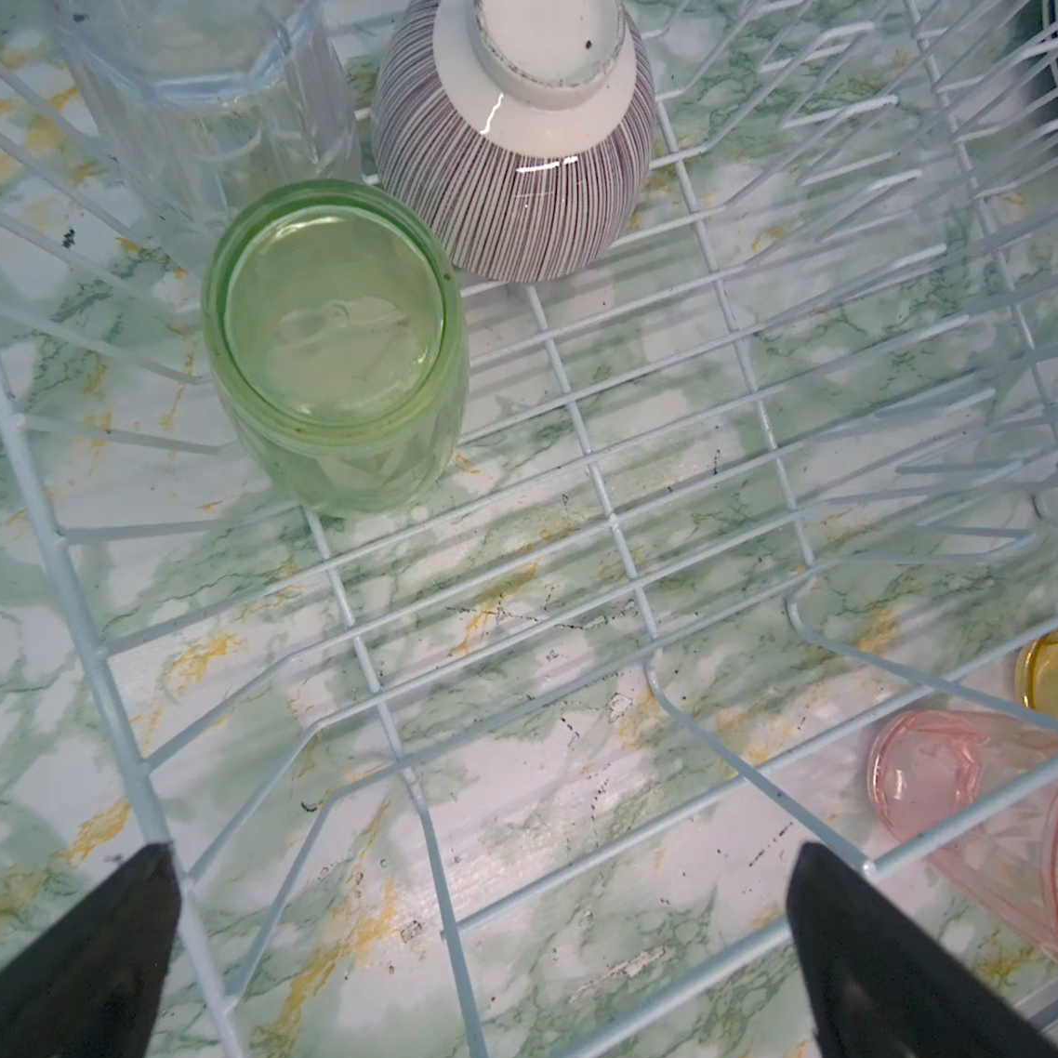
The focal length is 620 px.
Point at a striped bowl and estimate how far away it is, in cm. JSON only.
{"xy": [512, 146], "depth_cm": 20.5}
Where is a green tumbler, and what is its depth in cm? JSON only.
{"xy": [336, 346], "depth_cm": 15.0}
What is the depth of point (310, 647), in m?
0.252
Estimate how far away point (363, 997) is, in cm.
25.2
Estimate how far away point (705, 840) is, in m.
0.280
